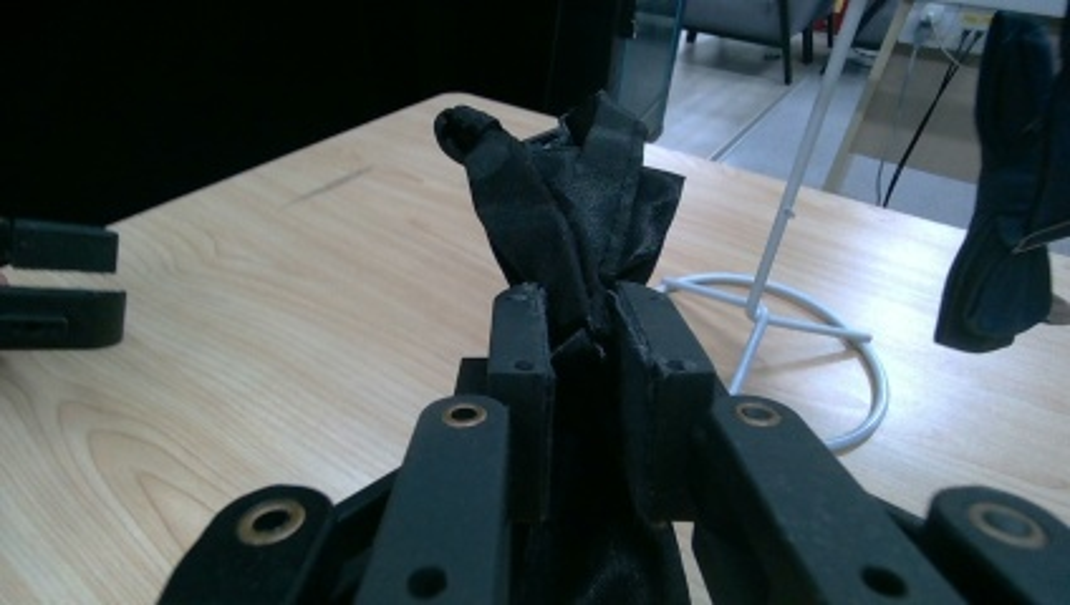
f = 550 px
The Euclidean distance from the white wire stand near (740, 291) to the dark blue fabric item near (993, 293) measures 163 mm.
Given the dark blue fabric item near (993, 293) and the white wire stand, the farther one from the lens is the white wire stand.
